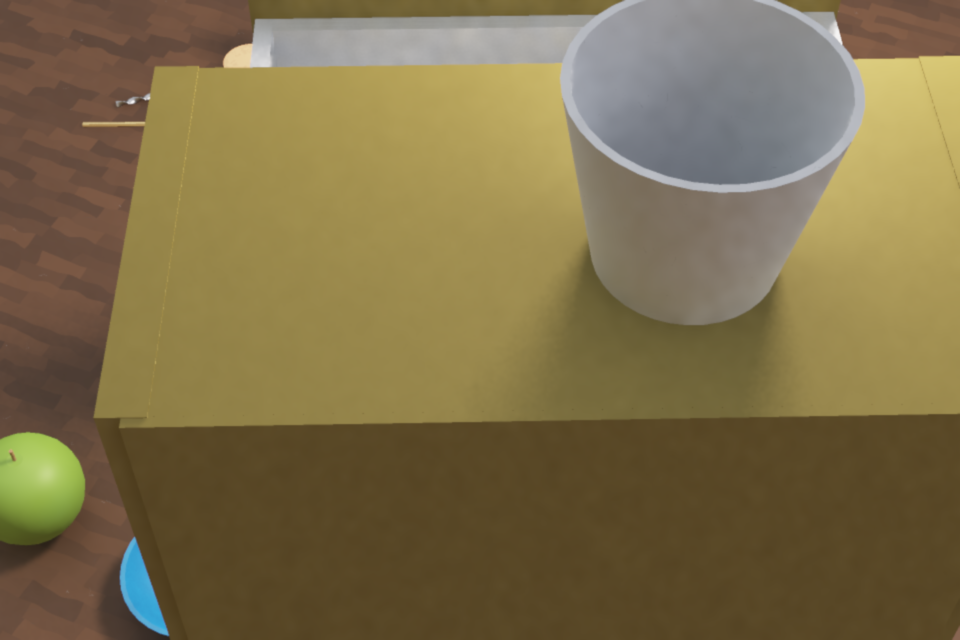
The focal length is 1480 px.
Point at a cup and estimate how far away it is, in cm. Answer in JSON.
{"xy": [707, 127], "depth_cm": 50.4}
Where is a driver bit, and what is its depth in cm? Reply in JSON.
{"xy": [115, 124], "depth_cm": 123.7}
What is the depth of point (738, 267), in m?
0.46
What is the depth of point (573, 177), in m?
0.53
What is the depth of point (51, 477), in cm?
94.8
